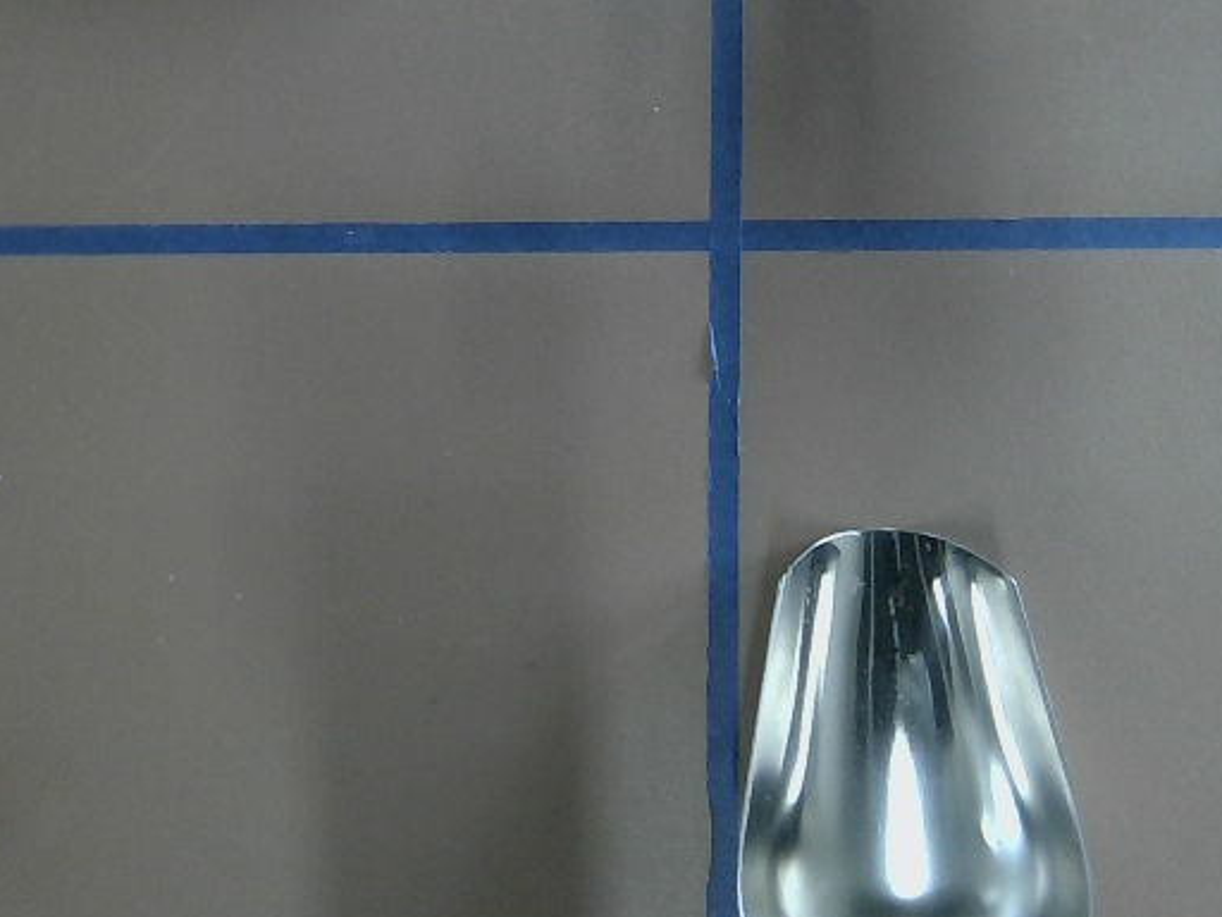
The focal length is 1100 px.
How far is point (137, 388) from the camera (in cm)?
36.7
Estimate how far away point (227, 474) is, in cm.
36.4
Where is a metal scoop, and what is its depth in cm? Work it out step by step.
Position in the image: (900, 784)
Edges: (750, 751), (1060, 751)
Size in the image = 1060 − 750 = 310 px
Physical size ≈ 9.2 cm
Distance from the camera = focal length × physical size ÷ size in the image = 1100 × 9.2 ÷ 310 = 32.6 cm
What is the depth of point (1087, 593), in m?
0.348
